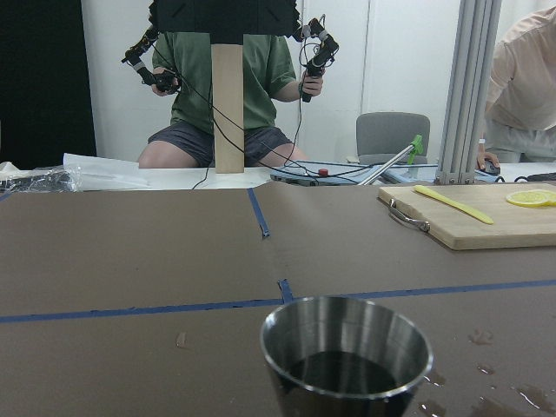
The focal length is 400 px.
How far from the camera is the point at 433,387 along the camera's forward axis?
26.1cm

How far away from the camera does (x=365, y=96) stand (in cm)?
265.8

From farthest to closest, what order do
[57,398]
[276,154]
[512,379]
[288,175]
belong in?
[276,154] > [288,175] > [512,379] > [57,398]

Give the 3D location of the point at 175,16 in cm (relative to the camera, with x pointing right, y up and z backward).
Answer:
(-30.1, 56.4, -117.4)

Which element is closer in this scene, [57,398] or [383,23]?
[57,398]

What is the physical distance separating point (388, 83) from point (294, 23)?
161.4cm

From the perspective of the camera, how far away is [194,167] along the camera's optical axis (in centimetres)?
152.8

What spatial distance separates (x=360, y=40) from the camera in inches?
100.14

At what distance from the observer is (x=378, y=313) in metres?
0.13

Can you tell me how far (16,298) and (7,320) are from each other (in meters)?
0.04

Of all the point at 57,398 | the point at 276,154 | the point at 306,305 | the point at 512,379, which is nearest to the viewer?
the point at 306,305

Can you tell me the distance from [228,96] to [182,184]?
0.32 meters

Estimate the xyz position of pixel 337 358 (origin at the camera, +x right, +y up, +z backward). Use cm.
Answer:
(2.0, -5.0, -13.7)

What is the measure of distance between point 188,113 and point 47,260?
1.24 meters

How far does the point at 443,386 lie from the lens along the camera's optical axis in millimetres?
262

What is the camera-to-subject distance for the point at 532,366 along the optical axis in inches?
11.09

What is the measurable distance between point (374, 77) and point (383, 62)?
0.10m

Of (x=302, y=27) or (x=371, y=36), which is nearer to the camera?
(x=302, y=27)

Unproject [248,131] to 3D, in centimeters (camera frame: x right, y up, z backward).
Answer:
(-11.8, 31.8, -162.2)

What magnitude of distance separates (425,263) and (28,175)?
3.195ft

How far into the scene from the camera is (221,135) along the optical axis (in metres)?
1.29

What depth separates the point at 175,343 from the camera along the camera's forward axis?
0.30 meters

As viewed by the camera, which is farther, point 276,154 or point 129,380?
point 276,154
